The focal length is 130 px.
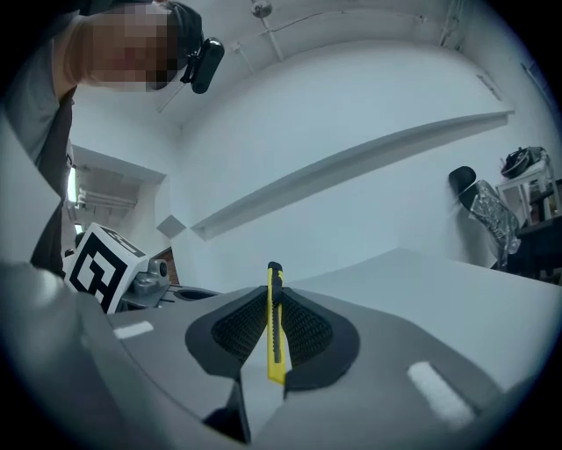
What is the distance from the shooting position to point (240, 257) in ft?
3.851

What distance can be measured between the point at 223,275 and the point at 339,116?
1742 millimetres

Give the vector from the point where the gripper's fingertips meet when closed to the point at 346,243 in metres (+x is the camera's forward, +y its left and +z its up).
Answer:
(0.770, -0.479, -0.093)

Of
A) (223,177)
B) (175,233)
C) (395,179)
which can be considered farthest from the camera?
(175,233)

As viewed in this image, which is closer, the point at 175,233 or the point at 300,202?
the point at 300,202

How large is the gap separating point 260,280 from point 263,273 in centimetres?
7.7

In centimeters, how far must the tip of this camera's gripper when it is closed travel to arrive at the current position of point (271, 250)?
98.2

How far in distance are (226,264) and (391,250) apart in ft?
4.571

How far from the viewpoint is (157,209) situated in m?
1.201

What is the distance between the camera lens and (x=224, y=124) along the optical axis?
1.176 meters

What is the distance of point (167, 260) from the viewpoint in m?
1.662

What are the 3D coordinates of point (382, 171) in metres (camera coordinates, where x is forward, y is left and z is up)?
(0.813, -0.769, 0.379)

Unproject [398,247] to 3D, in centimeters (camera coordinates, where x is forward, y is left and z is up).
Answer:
(73.0, -81.9, -17.3)

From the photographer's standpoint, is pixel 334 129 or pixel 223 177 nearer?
pixel 334 129

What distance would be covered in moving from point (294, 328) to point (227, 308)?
53mm

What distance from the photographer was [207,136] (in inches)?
49.16

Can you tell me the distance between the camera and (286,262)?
1019 mm

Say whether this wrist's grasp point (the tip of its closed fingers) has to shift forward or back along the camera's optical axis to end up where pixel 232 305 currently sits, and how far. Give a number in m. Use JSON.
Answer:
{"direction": "back", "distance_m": 0.037}

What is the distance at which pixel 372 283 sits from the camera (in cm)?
48.7

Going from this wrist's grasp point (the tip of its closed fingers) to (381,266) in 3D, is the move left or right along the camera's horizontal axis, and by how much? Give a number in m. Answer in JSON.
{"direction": "right", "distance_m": 0.559}

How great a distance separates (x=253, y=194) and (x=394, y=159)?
1159mm

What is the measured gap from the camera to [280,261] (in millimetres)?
1037

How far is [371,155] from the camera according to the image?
84.8cm

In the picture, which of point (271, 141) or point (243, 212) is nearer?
point (271, 141)

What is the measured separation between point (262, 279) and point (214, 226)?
28.82 inches

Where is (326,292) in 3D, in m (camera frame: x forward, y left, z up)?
(0.606, -0.235, -0.353)

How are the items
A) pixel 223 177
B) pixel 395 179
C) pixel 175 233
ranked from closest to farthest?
pixel 395 179
pixel 223 177
pixel 175 233
